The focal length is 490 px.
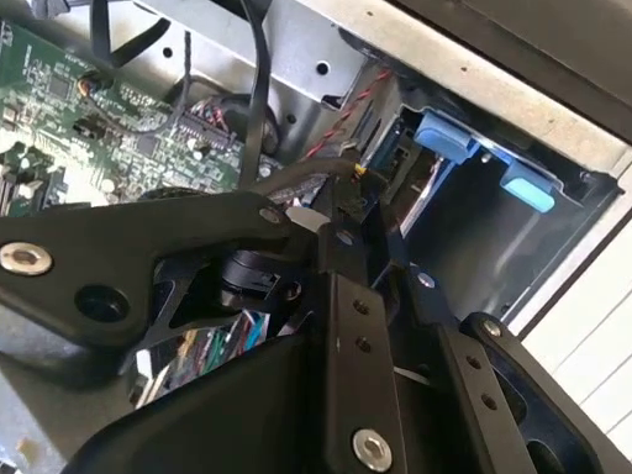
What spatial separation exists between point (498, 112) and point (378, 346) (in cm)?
7.8

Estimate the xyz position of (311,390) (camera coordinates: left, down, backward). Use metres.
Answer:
(0.001, 0.024, -0.075)

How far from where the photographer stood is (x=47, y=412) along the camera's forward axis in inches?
2.52

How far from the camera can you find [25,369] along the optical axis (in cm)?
6.7

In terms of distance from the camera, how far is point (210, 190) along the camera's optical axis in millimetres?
311

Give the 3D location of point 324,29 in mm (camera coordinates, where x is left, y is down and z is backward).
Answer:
(-3, -81, -189)

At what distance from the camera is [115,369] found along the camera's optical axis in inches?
2.76

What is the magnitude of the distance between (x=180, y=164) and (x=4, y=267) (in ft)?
0.81

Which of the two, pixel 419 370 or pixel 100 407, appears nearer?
pixel 100 407

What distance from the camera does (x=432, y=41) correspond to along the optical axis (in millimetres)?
122

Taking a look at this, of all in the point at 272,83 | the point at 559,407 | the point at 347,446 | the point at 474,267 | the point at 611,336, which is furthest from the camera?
the point at 611,336

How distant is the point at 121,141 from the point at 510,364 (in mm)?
271

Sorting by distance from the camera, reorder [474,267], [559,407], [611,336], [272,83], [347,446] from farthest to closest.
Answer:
[611,336]
[272,83]
[474,267]
[559,407]
[347,446]

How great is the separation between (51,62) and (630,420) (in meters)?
0.49

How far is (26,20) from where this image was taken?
0.29m

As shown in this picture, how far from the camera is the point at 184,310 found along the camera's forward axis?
0.10 metres

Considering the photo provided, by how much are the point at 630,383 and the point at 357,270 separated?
1.200ft

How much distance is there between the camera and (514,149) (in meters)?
0.15

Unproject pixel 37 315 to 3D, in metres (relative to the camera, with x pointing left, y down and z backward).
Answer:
(0.036, 0.010, -0.064)

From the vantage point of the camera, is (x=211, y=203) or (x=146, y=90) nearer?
(x=211, y=203)

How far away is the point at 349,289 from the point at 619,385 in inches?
14.73

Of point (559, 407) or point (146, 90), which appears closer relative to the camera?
point (559, 407)

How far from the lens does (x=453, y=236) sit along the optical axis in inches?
9.27
